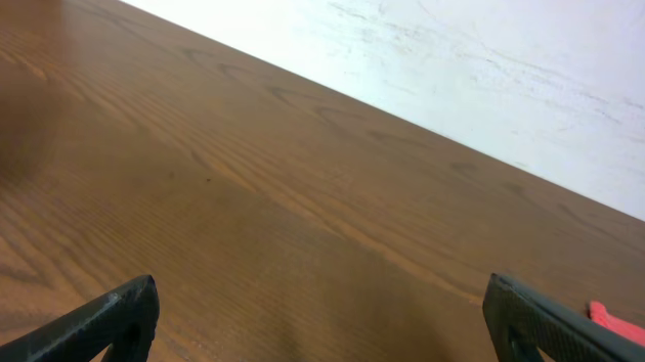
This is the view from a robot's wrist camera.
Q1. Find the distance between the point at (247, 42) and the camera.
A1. 68.4 centimeters

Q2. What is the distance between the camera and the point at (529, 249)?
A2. 39.9 centimeters

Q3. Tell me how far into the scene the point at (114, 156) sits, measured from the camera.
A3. 35.2 centimeters

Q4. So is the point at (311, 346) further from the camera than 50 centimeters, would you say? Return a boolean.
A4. False

